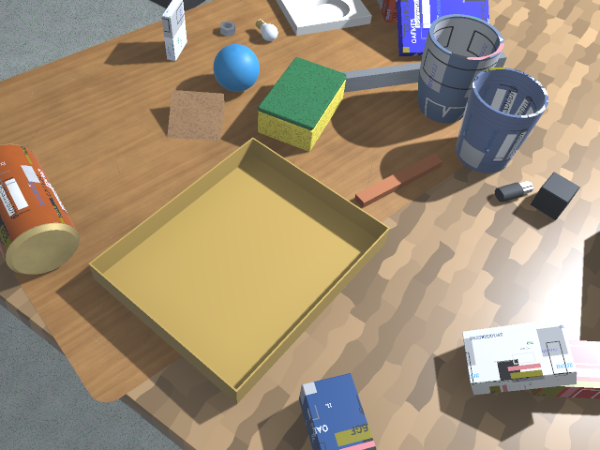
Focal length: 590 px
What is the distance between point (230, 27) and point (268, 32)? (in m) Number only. 0.061
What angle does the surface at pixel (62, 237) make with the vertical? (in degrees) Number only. 0
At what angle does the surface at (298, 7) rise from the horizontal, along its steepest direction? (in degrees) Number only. 0
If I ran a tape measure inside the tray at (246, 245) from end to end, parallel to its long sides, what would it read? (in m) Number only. 0.222
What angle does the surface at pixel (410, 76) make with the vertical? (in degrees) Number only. 0
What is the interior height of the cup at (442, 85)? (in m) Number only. 0.101
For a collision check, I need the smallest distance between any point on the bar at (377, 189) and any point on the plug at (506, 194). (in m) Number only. 0.066
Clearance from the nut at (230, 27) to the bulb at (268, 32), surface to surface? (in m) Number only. 0.028
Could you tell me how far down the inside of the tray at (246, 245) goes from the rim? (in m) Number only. 0.026
